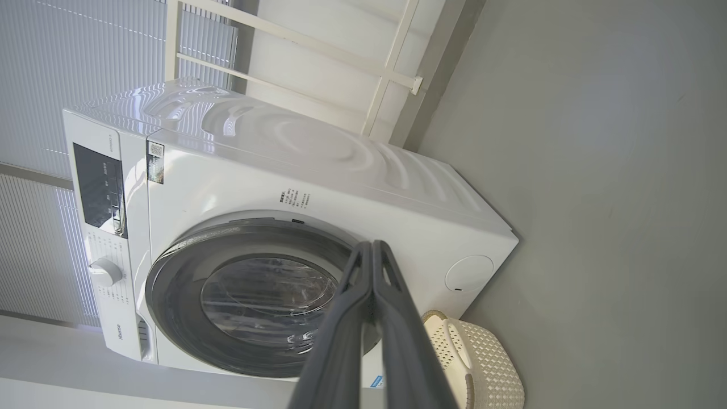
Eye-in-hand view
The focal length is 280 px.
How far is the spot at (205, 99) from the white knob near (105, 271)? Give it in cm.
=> It comes to 40.3 cm.
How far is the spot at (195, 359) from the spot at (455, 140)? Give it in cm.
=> It comes to 98.8 cm.
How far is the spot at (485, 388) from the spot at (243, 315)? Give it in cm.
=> It comes to 49.7 cm.
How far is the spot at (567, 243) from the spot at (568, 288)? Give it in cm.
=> It comes to 7.7 cm.
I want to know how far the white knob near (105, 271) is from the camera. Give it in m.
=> Approximately 0.496 m.
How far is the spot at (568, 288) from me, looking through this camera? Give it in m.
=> 0.457 m or so.
